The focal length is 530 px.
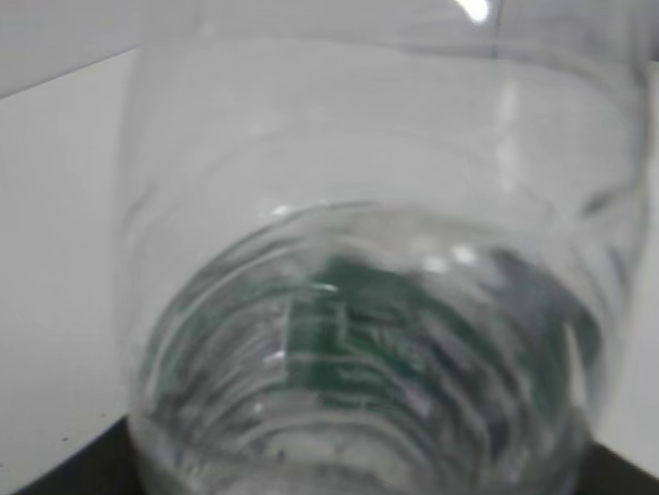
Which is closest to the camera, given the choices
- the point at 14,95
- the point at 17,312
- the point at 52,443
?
the point at 52,443

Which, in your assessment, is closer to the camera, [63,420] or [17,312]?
[63,420]

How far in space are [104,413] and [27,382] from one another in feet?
0.102

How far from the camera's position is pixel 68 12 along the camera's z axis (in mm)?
492

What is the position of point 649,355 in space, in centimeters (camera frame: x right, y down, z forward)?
(11.2, 3.8, 19.0)

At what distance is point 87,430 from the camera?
0.527 ft

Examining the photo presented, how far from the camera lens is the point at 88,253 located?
24.2 centimetres

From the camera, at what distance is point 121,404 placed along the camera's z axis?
17.0 centimetres

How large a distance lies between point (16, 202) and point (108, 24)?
34.6 cm

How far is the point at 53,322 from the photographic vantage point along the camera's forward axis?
0.202 meters

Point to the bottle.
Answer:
[379,315]

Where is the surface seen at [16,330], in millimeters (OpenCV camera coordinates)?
(-114, 30, 196)

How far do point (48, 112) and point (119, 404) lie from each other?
0.313m

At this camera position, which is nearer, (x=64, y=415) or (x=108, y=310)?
(x=64, y=415)

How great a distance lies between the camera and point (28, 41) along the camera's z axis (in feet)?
1.484

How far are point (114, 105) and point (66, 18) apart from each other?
0.141m

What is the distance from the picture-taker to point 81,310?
208 millimetres

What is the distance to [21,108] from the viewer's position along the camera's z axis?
1.323 feet
